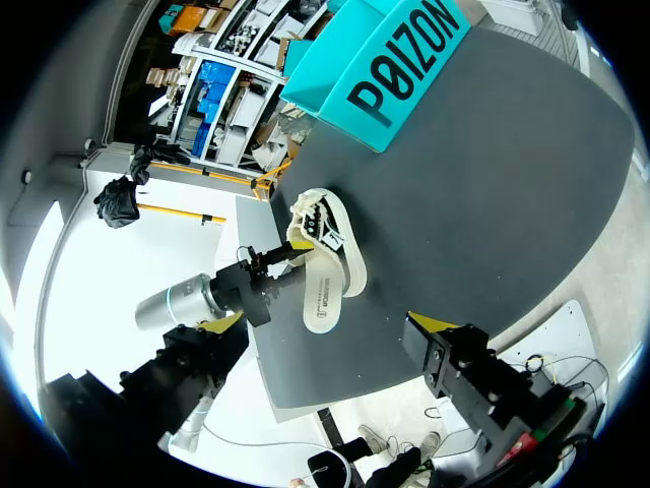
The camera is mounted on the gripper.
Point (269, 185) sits 242.2 centimeters from the camera.
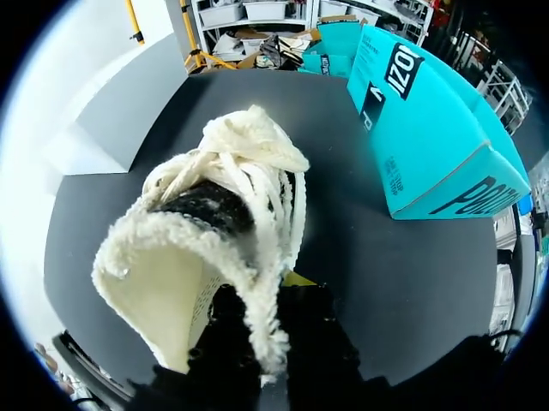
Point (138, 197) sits 20.4 centimeters from the camera.
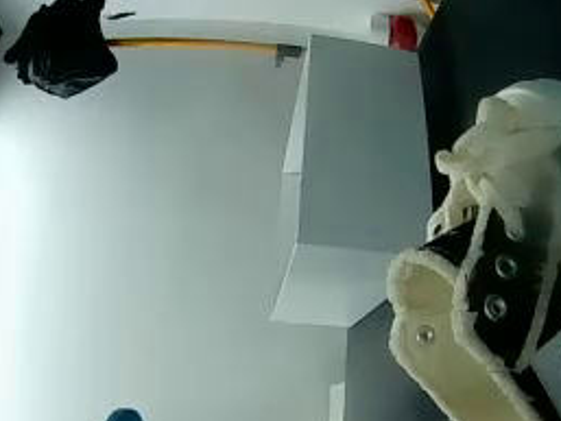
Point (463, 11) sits 42.2 centimeters from the camera.
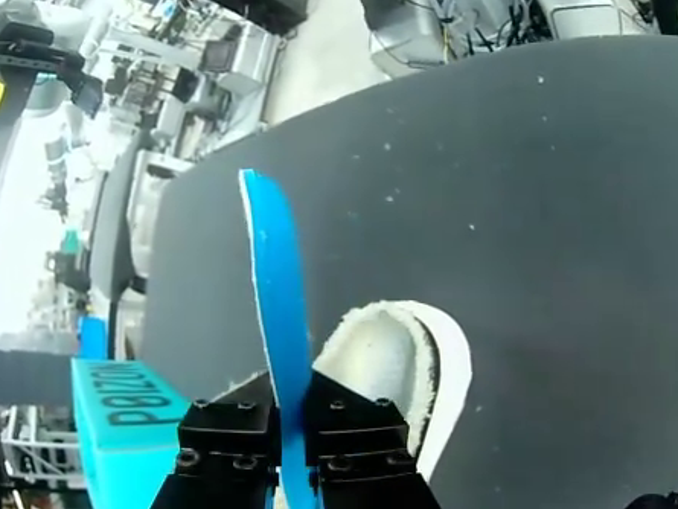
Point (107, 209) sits 135.6 centimeters from the camera.
